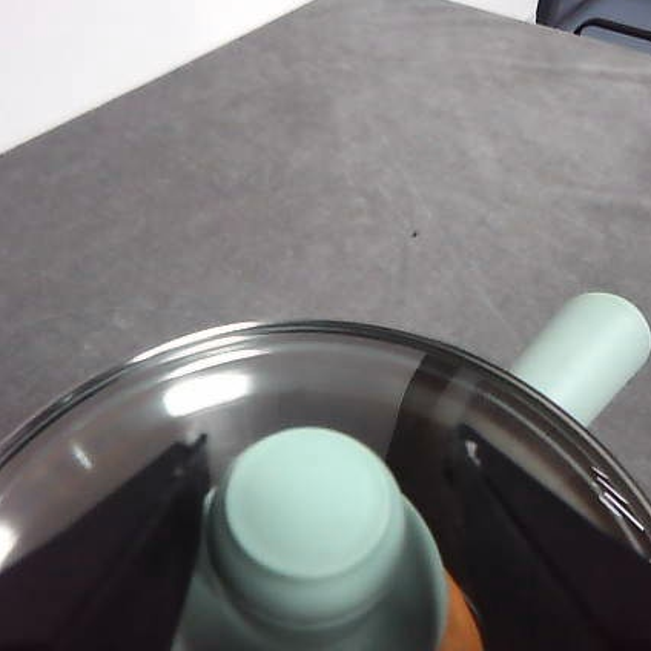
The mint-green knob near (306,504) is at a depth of 109 mm.
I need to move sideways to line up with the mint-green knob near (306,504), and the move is 5 mm to the left.
